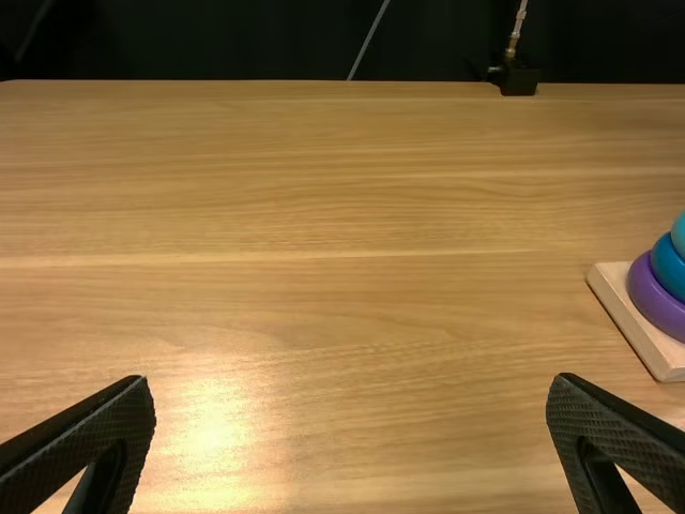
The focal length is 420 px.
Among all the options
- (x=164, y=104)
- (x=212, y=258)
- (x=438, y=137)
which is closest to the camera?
(x=212, y=258)

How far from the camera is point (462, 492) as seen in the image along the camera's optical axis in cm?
19.4

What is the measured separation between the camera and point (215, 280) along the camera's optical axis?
290 mm

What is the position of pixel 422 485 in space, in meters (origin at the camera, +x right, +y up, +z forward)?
(0.036, -0.108, 0.195)

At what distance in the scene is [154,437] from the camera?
0.682 ft

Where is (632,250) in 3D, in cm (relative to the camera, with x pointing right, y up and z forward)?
(22.6, 0.4, 32.8)

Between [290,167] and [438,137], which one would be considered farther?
[438,137]

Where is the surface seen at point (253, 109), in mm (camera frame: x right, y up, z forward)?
(-110, 172, 494)

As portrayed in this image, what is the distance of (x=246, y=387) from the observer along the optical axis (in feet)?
0.755

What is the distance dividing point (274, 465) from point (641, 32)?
731mm

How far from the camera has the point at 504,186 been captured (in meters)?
0.388

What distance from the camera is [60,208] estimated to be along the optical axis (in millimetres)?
344

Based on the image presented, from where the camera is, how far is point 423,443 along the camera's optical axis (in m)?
0.210

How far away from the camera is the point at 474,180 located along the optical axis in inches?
15.54

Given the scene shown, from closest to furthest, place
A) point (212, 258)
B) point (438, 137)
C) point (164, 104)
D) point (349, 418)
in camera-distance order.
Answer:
point (349, 418)
point (212, 258)
point (438, 137)
point (164, 104)

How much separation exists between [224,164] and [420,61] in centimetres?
35.2

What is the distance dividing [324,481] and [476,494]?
2.80 inches

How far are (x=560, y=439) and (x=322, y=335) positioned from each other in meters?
0.189

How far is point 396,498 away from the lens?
0.626 feet

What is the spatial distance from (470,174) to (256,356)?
27.2 centimetres

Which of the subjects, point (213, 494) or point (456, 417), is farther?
point (456, 417)

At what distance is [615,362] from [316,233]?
0.218m

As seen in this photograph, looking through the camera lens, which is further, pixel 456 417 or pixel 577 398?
pixel 456 417
